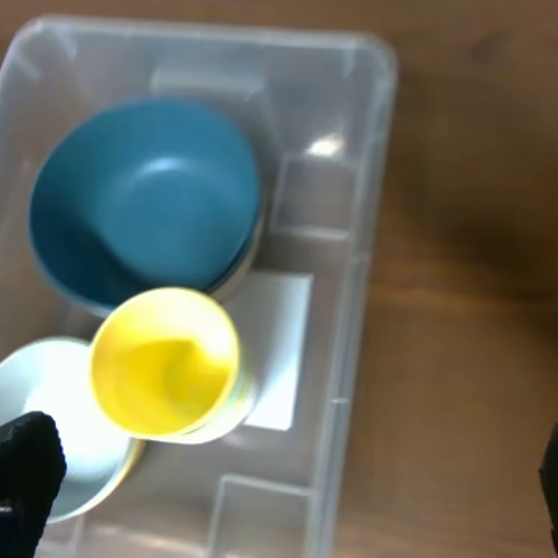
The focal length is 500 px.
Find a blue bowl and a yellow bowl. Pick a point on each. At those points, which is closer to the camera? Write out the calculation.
Blue bowl: pixel (146, 199), depth ≈ 41.1 cm
Yellow bowl: pixel (166, 343), depth ≈ 28.1 cm
Depths: 28.1 < 41.1
Closer: yellow bowl
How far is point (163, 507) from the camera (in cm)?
37.9
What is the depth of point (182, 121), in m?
0.377
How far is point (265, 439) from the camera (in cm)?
38.8
